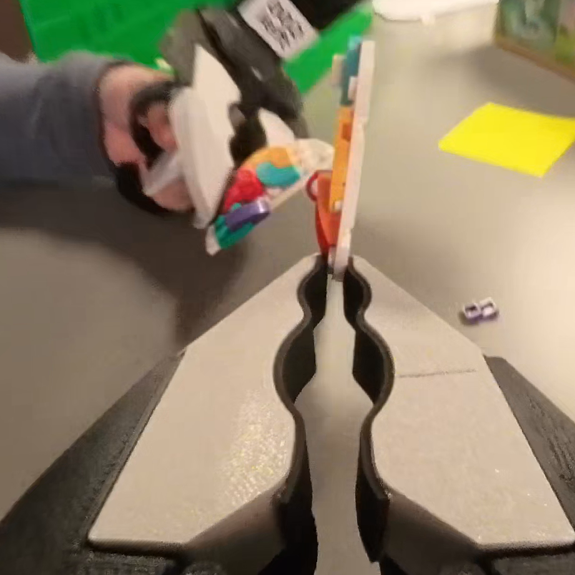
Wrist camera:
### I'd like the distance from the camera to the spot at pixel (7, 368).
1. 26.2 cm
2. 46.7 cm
1.

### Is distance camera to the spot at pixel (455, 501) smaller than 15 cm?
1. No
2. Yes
2.

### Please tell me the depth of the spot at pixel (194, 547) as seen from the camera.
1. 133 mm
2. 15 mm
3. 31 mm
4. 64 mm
4.

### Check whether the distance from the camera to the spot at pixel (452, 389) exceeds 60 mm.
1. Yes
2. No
1.

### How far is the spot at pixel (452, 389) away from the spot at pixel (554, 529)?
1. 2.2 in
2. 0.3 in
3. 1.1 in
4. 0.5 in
3.

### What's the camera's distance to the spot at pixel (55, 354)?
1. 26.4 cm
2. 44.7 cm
1.

